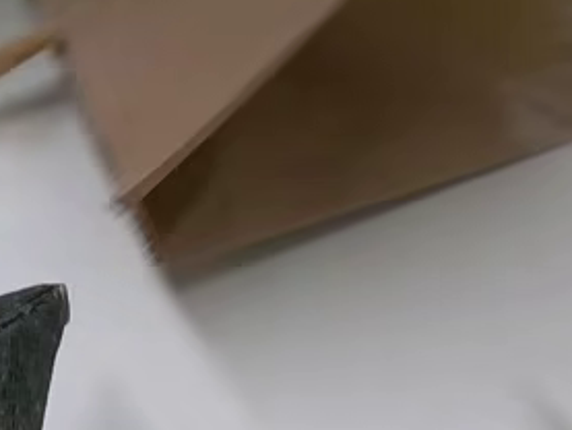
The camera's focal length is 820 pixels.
<question>Tell me how far into the scene point (x=219, y=259) sits, measured from the camera. Give it in cm. Reply in plain English.</question>
<answer>Maybe 15.3 cm.</answer>
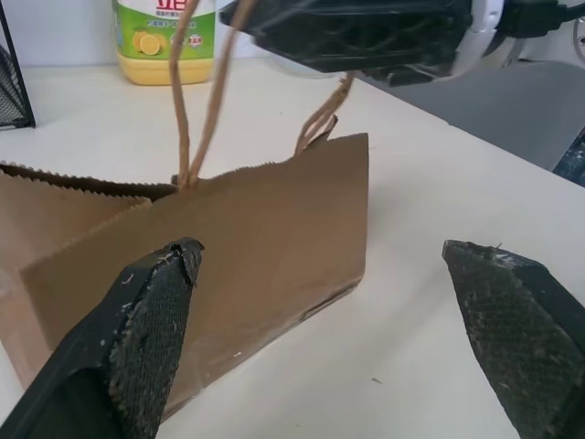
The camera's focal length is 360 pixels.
<question>Tell me how far into the scene point (x=127, y=313) sits, measured from the camera. Give it in cm. Reply in plain English.</question>
<answer>Maybe 6.4 cm.</answer>
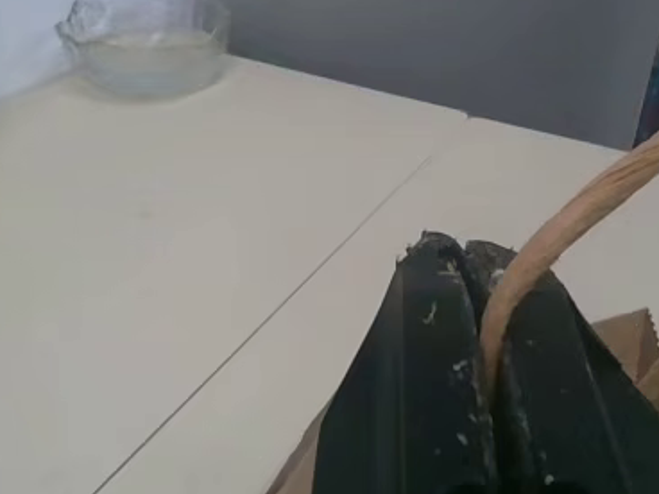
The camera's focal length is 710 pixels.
<question>Tell me how far into the scene point (x=178, y=423) sits, measured from the camera. Give it in cm. Reply in plain English.</question>
<answer>Maybe 35.3 cm.</answer>
